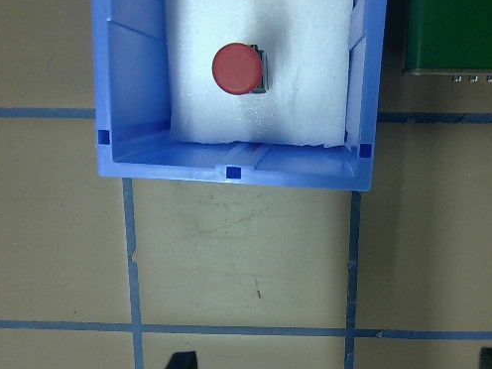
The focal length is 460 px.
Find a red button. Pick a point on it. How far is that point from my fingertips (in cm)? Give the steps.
Where the fingertips would meet: at (334, 362), depth ≈ 16.0 cm
Red button: at (237, 67), depth ≈ 34.4 cm
Ahead = object depth − fingertip depth = 34.4 − 16.0 = 18.4 cm
Right of the fingertips ≈ -5.9 cm
Down from the fingertips ≈ -15.4 cm
Distance = √(ahead² + right² + down²) = √(18.4² + (-5.9)² + (-15.4)²) = 24.7 cm
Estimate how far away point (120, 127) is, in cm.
34.5
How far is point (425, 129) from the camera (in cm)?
46.1
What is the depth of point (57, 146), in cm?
47.3
